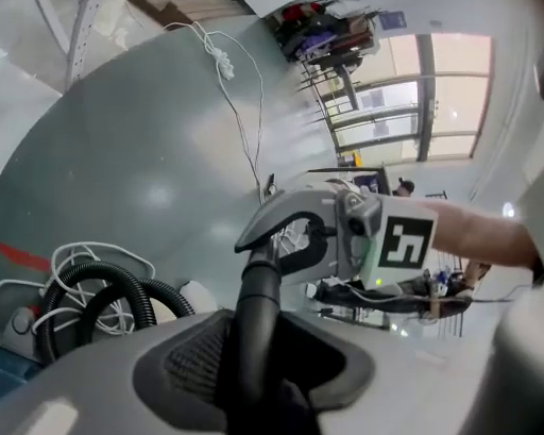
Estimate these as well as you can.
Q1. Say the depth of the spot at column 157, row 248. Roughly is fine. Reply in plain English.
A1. Measured from the camera, the spot at column 157, row 248 is 39 cm away.

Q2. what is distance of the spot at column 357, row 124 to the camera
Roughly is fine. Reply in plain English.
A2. In camera coordinates, the spot at column 357, row 124 has a depth of 377 cm.

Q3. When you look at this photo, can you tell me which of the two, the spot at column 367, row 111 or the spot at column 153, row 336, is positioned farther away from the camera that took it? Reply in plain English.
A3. Of the pair the spot at column 367, row 111 and the spot at column 153, row 336, the one farther out is the spot at column 367, row 111.

